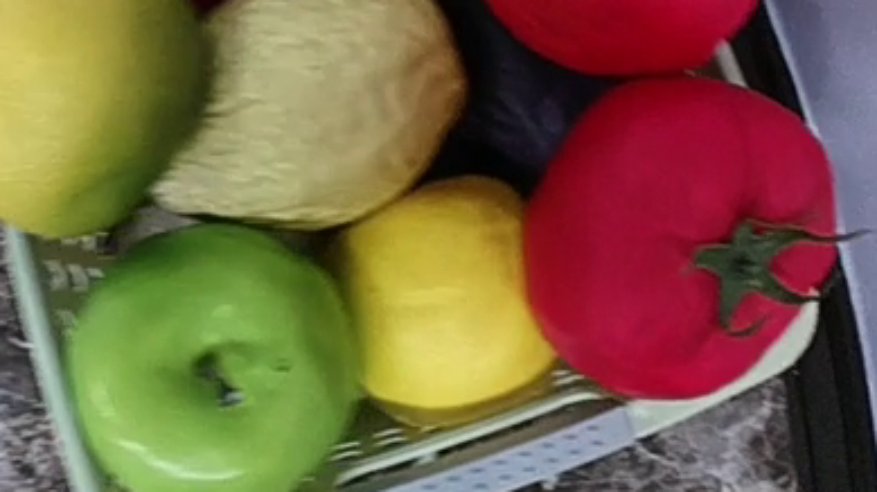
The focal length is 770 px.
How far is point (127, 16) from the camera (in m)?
0.156
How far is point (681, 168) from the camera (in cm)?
15.0
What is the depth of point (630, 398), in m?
0.183
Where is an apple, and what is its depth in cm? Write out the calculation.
Pixel: (210, 362)
Endpoints: (92, 292), (331, 451)
Span in the image = √((331 - 92)² + (451 - 292)²) = 287 px
True span ≈ 6.9 cm
Depth = focal length · true span / span in the image = 770 · 6.9 / 287 = 18.5 cm
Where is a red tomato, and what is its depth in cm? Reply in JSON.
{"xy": [677, 165], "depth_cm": 15.1}
